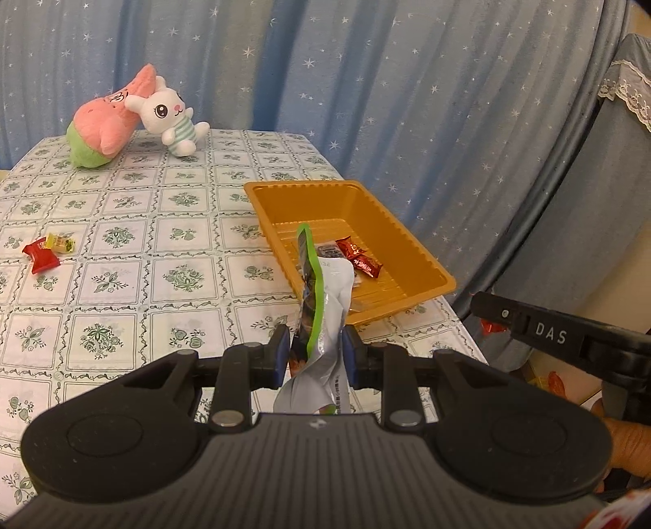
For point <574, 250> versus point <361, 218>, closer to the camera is point <361, 218>.
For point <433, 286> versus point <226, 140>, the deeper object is point <226, 140>.
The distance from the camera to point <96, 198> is 40.5 centimetres.
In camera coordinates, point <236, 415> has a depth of 6.2 centimetres.
